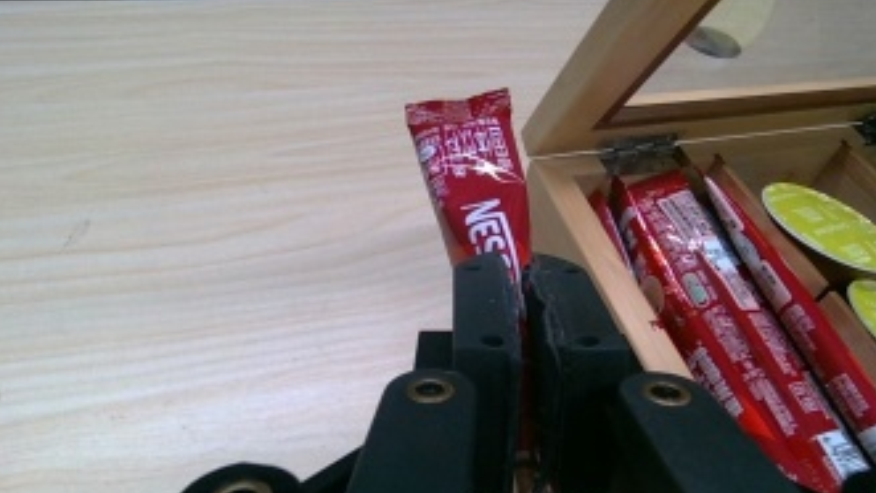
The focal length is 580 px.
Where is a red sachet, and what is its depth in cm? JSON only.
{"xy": [469, 178], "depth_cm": 11.5}
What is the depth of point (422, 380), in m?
0.072
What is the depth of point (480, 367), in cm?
7.5
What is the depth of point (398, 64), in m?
0.381
